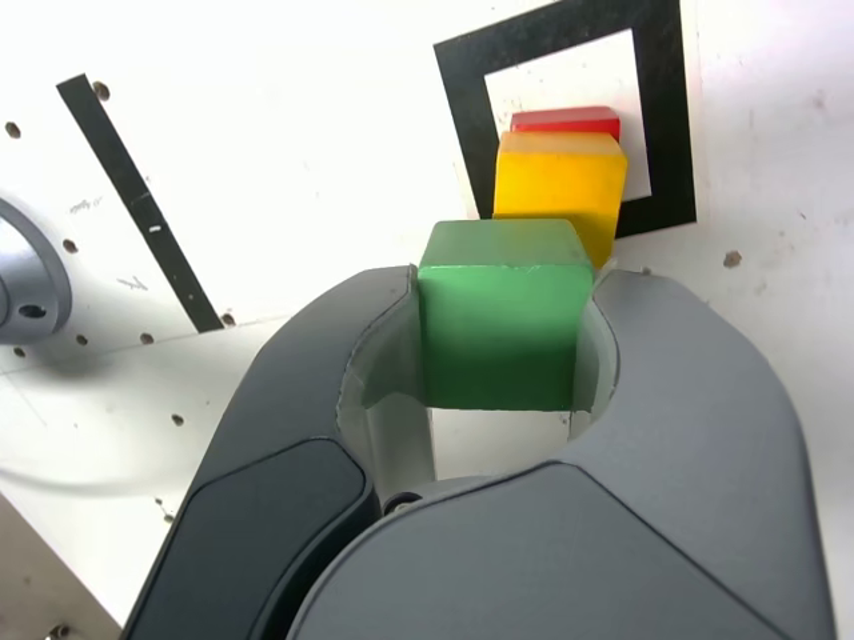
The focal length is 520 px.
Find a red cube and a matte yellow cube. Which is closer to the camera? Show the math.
Red cube: at (582, 119), depth: about 19.3 cm
Matte yellow cube: at (553, 174), depth: about 15.6 cm
Comparison: 15.6 < 19.3
Answer: matte yellow cube
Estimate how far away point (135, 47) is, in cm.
24.6
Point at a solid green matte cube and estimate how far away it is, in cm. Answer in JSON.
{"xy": [505, 286], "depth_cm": 11.3}
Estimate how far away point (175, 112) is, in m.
0.26
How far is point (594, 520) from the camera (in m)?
0.06
